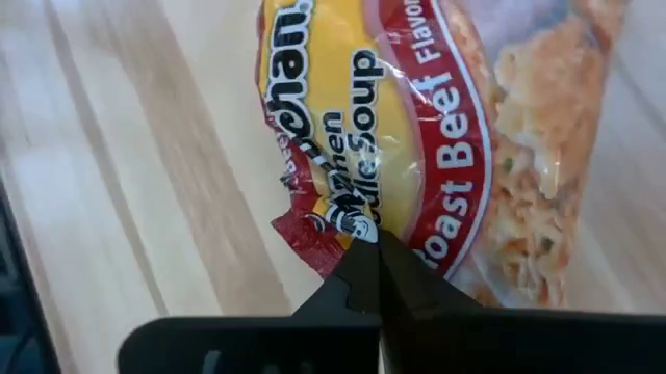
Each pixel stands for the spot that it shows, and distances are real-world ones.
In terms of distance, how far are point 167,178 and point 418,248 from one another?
0.162 meters

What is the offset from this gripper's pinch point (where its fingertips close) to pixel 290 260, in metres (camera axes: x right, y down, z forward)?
(-0.033, 0.016, 0.054)

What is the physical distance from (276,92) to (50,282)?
279 millimetres

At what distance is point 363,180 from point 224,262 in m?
0.118

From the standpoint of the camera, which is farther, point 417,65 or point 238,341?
point 417,65

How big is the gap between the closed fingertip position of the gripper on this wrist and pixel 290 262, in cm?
6.6

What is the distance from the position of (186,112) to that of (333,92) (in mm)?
130

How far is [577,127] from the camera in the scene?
0.092m

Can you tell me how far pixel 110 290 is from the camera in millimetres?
226

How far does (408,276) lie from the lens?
0.240 ft

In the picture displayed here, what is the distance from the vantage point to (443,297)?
0.064 meters

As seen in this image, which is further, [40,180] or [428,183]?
[40,180]

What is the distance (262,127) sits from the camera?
0.552 ft

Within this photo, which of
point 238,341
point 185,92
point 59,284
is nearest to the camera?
point 238,341

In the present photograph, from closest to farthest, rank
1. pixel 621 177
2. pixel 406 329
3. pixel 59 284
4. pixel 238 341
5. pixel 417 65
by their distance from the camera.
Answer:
pixel 238 341 → pixel 406 329 → pixel 417 65 → pixel 621 177 → pixel 59 284

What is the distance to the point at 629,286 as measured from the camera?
10.8 cm

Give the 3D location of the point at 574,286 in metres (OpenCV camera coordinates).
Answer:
(0.081, 0.033, 0.114)

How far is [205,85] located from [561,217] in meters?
0.174

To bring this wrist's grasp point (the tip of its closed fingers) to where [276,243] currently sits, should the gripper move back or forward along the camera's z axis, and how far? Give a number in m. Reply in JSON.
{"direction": "forward", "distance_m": 0.058}

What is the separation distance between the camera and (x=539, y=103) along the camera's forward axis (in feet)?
0.292

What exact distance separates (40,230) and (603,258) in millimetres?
354

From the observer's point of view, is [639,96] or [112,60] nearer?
[639,96]

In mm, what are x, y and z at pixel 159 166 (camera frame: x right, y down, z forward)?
(-106, -13, 201)

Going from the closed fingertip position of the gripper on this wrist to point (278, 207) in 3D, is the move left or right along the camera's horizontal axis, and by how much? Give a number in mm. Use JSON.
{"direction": "left", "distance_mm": 39}

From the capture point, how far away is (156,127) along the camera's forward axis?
0.201 metres

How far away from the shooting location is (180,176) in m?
0.194

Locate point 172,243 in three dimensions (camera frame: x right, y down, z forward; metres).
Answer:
(-0.097, 0.033, 0.199)
